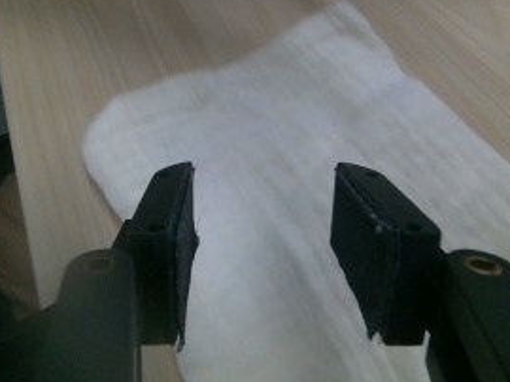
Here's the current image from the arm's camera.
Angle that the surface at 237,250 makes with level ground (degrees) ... 1°
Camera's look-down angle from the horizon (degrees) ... 65°
